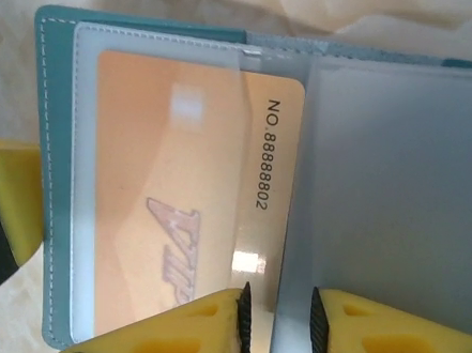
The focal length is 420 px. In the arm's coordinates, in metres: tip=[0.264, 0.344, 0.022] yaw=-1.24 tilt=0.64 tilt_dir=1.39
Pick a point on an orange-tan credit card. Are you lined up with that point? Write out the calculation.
Orange-tan credit card: at (197, 140)
Going straight down, the gripper lands at: (288, 304)
Offset right in the image ≈ -0.021 m
Offset up in the image ≈ 0.037 m
Image right, in the arm's axes = (cos(yaw), sin(yaw)) = (cos(-1.24), sin(-1.24)) = (0.325, -0.946)
Image up, in the arm's axes = (-sin(yaw), cos(yaw)) = (0.946, 0.325)
Move = offset right × image right + offset up × image up = -0.021 × (0.325, -0.946) + 0.037 × (0.946, 0.325) = (0.028, 0.032) m
New position = tip + move = (0.264, 0.344) + (0.028, 0.032) = (0.292, 0.376) m
Distance to move = √(0.028² + 0.032²) = 0.043 m
Lined up (within 0.02 m)? 0.043 ≥ 0.02, so no
